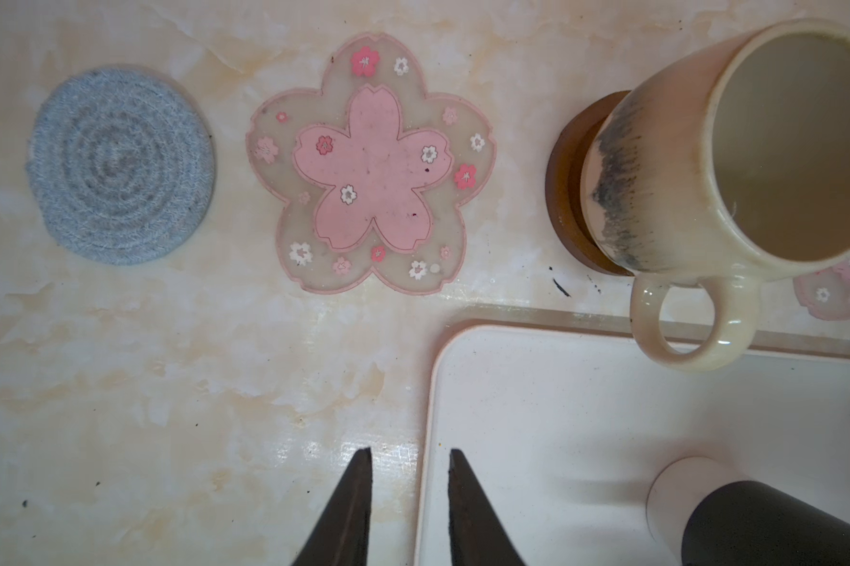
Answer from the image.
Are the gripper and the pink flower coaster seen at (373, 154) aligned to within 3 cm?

No.

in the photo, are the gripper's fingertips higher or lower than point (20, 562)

Higher.

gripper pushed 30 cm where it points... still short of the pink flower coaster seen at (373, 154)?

No.

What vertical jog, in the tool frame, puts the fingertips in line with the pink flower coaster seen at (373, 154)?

Up 6.4 cm.

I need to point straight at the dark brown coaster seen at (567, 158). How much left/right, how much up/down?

Right 10.1 cm, up 6.2 cm.

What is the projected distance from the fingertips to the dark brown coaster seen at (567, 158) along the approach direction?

About 14.9 cm.

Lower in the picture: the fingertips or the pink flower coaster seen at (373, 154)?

The fingertips.

